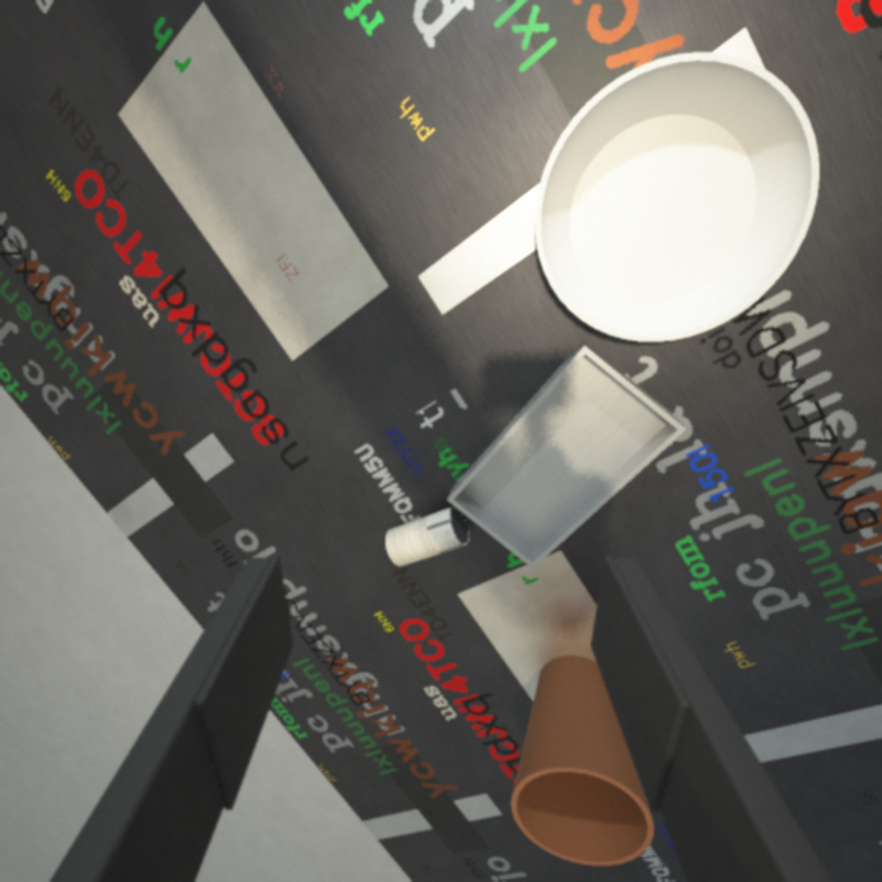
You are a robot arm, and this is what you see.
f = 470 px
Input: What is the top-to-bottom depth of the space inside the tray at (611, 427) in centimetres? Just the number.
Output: 2
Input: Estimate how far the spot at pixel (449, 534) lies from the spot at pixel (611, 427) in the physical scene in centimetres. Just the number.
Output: 12
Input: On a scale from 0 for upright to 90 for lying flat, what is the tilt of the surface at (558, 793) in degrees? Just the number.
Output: 7
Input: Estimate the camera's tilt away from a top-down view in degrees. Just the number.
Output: 24
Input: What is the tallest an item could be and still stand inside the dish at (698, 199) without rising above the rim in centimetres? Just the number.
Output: 2
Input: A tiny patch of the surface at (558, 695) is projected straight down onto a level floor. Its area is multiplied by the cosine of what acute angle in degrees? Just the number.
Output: 83
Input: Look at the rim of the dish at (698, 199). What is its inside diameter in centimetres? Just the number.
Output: 11
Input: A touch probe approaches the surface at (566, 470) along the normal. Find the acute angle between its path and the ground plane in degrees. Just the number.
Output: 90
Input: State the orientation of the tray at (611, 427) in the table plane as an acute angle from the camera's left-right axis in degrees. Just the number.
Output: 53
